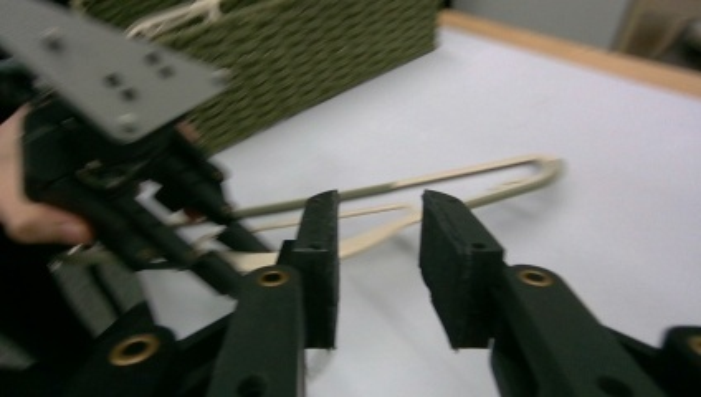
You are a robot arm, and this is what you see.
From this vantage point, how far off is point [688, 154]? 11.6 inches
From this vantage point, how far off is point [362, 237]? 9.9 inches
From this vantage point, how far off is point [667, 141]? 12.1 inches
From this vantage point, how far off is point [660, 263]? 9.1 inches
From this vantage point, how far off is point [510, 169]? 12.1 inches
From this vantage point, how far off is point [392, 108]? 15.8 inches
